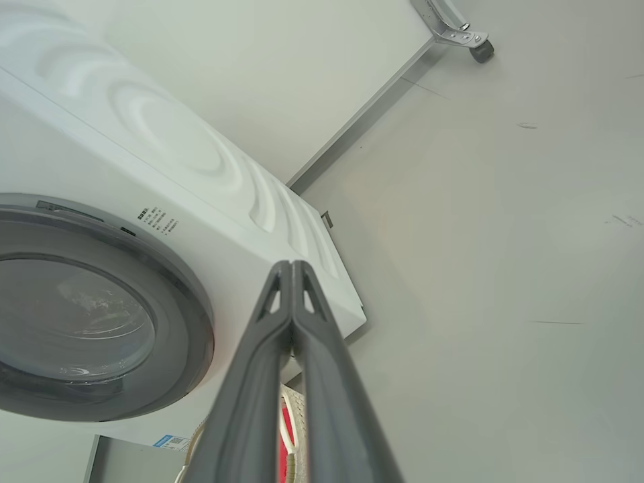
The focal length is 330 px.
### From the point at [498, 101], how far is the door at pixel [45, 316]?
They're about 872 millimeters apart.

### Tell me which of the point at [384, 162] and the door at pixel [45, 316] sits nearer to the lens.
Should be the door at pixel [45, 316].

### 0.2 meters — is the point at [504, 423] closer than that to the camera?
no

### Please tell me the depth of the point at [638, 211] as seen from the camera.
I'd say 401 millimeters.

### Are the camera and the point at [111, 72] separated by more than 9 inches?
yes

